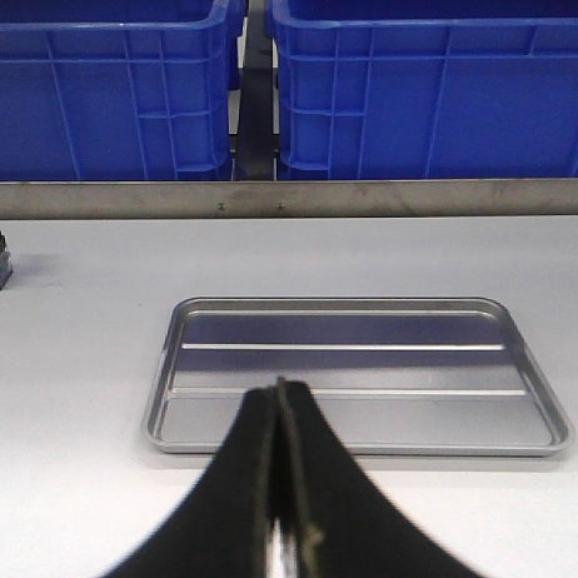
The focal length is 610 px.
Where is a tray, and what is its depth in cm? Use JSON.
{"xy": [410, 377], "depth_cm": 39.0}
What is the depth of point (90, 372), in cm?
40.3
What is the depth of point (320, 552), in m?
0.065
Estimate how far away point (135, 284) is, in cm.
49.6
